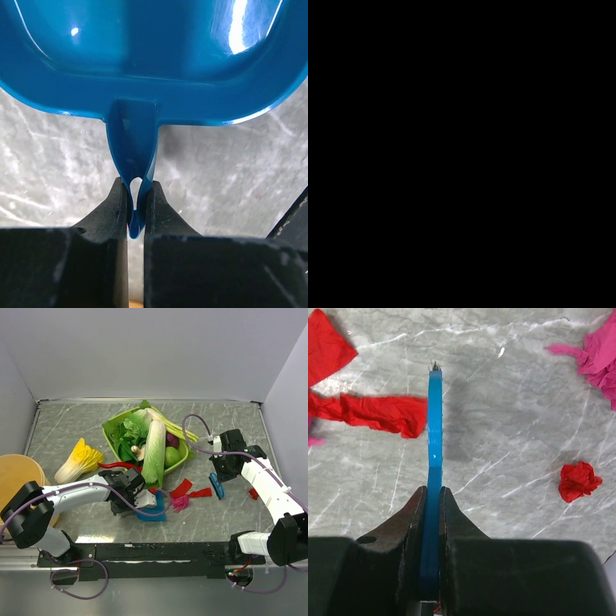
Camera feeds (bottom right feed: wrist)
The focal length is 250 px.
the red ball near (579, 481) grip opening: 39 mm
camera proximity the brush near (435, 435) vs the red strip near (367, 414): The brush
